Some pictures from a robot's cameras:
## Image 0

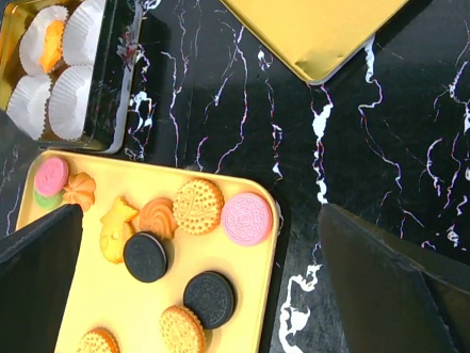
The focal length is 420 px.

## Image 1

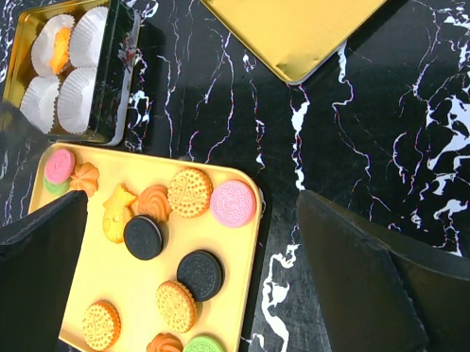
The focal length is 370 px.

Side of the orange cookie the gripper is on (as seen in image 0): right
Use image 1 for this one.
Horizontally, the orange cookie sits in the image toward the left.
